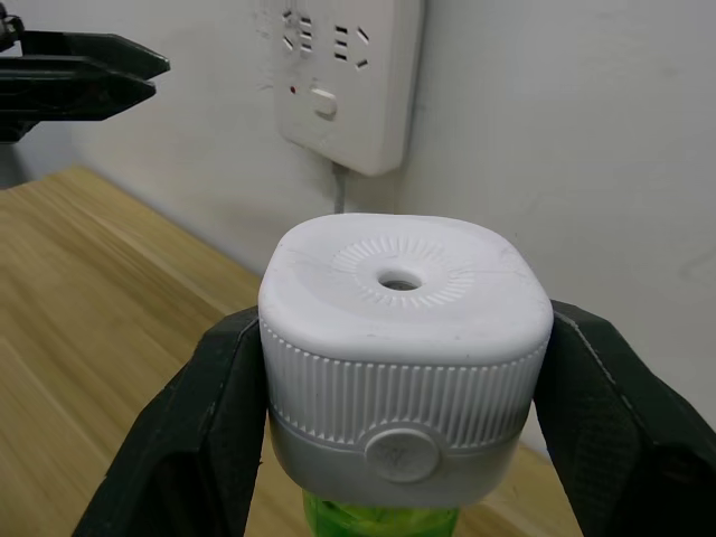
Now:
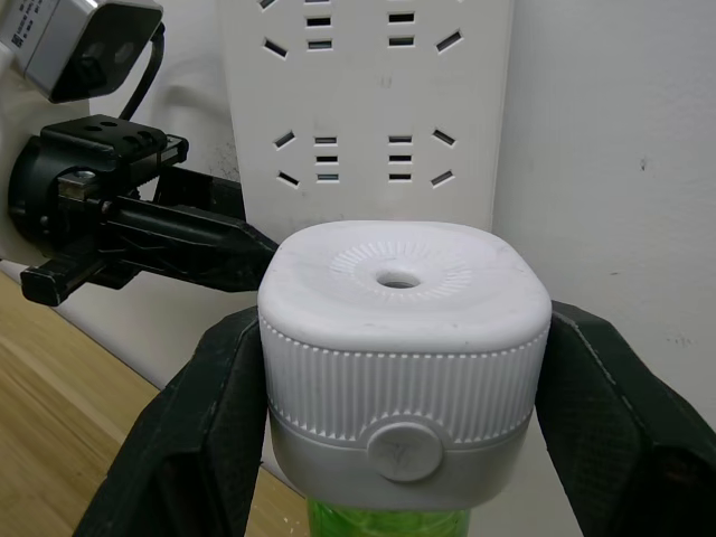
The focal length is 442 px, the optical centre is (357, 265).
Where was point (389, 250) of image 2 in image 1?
moved
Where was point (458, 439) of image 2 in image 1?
moved
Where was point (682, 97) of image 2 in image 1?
out of view
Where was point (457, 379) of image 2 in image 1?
moved
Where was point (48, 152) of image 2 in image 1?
out of view
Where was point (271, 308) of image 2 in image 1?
on the gripper
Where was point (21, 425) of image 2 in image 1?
[118, 276]
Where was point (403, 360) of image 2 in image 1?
moved
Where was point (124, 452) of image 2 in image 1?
on the gripper
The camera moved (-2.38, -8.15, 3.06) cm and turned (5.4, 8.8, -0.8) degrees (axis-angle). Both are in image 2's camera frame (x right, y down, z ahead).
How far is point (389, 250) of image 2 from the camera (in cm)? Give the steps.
In image 1: it moved, so can't triangulate
Depth ≈ 10.6 cm
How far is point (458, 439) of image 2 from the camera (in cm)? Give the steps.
In image 1: it moved, so can't triangulate
Depth ≈ 7.5 cm
